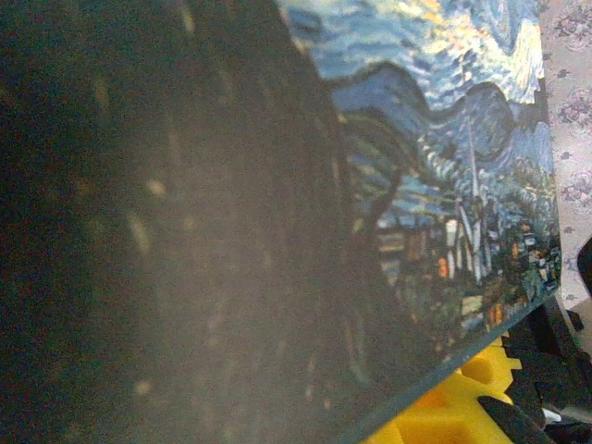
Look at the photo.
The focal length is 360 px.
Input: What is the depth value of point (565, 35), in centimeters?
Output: 46 cm
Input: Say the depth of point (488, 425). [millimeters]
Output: 55 mm
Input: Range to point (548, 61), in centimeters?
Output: 47 cm
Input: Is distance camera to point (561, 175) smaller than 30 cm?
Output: no
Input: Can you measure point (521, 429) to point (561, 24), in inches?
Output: 23 in
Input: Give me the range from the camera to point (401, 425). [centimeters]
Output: 6 cm
